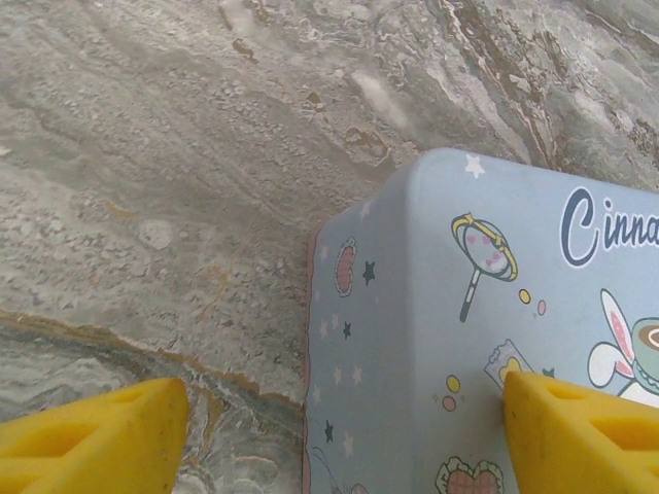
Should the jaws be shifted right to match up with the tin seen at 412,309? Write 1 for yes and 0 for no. 1
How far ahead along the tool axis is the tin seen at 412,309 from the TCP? 0.007 metres.
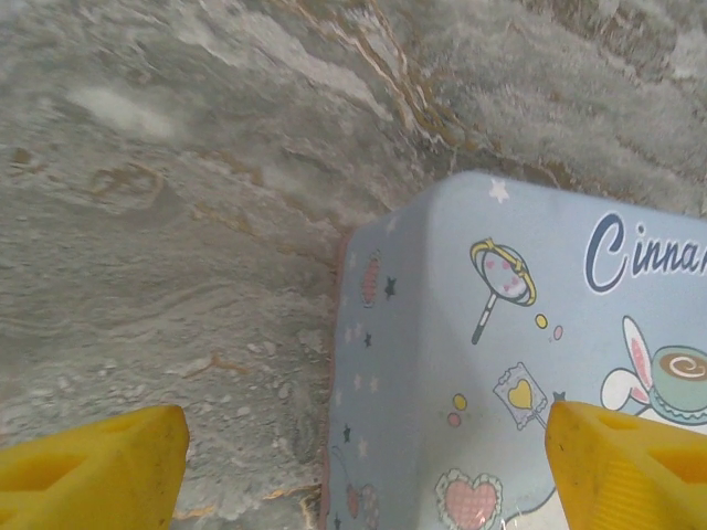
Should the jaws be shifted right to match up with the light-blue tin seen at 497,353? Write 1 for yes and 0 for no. 1
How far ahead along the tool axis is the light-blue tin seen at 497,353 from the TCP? 0.014 metres.
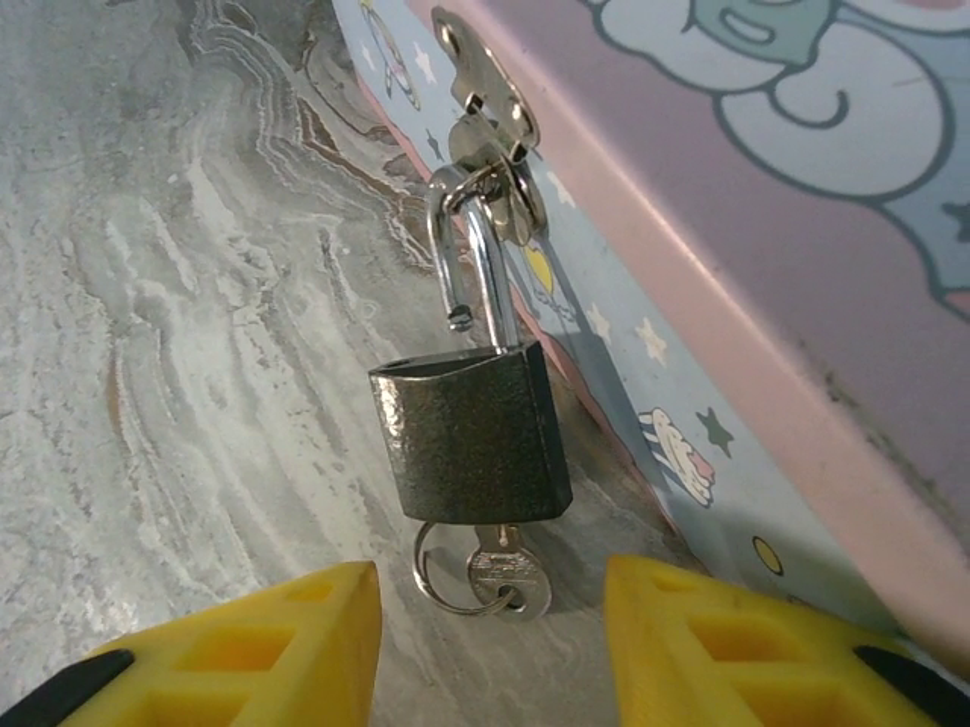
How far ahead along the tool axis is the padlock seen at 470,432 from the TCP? 0.010 metres.
